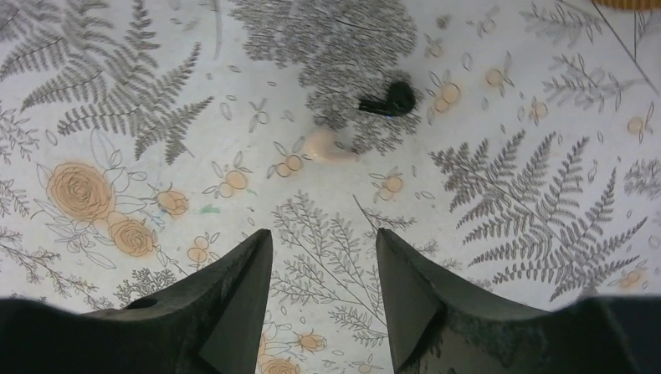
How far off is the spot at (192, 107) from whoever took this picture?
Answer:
about 20 cm
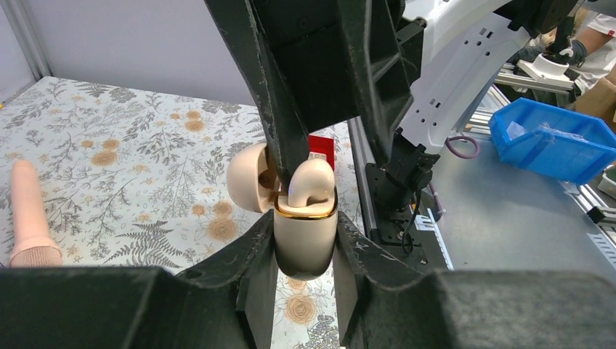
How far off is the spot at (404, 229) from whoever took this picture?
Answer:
about 54 cm
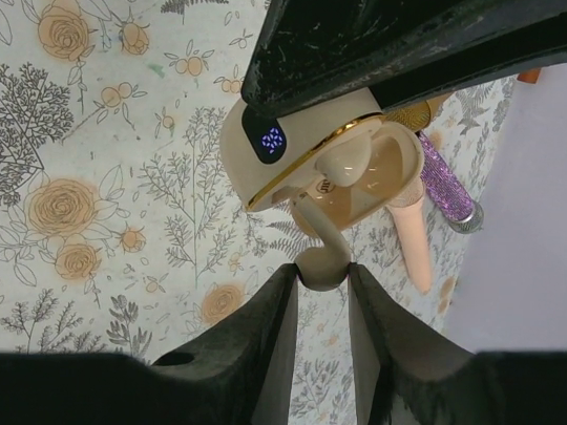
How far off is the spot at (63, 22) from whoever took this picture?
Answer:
about 26 cm
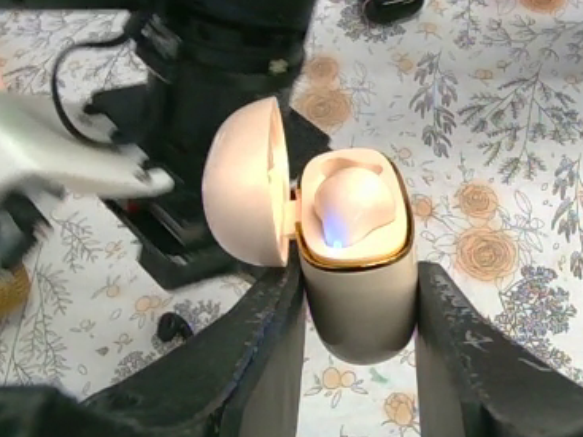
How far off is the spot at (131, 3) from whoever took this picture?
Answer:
about 21 cm
